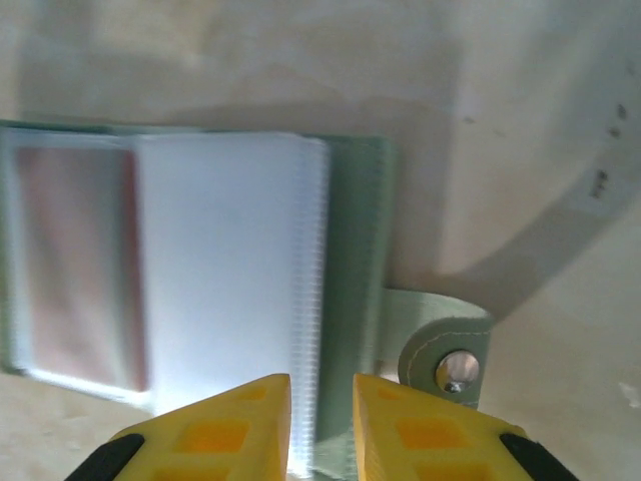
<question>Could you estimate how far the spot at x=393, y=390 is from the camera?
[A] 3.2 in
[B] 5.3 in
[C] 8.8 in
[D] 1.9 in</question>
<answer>A</answer>
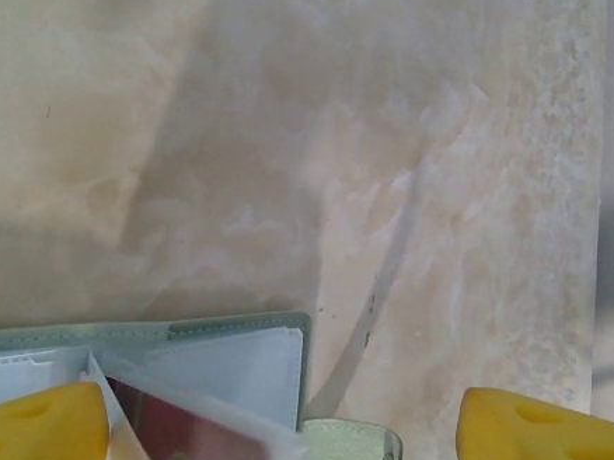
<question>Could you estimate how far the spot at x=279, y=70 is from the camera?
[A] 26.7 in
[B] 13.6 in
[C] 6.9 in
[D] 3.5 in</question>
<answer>C</answer>
